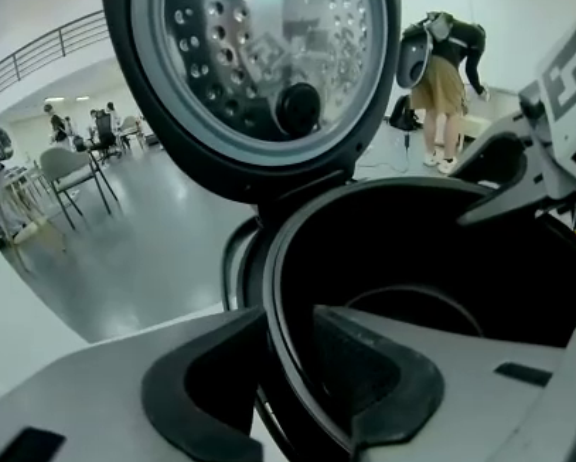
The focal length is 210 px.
Depth to the point at [163, 31], please. Use cm. A rough figure will do. Just the number. Answer: 8
So how far away from us is the point at [203, 291] in this picture? Use cm. A rough figure will do. Just the number. Answer: 113
quick check: the point at [429, 158] or the point at [186, 44] closer to cam? Answer: point at [186, 44]
Now determine: the point at [149, 34] or the point at [405, 101], which is farther from the camera? Answer: point at [405, 101]
Give an estimate of the distance between the point at [429, 158] and the point at [205, 146]. Use cm. A rough figure will do. Just the number. Answer: 251
Please report the distance between the lens and the point at [205, 146]. Use cm. A rough figure will do. Just the number. Answer: 13
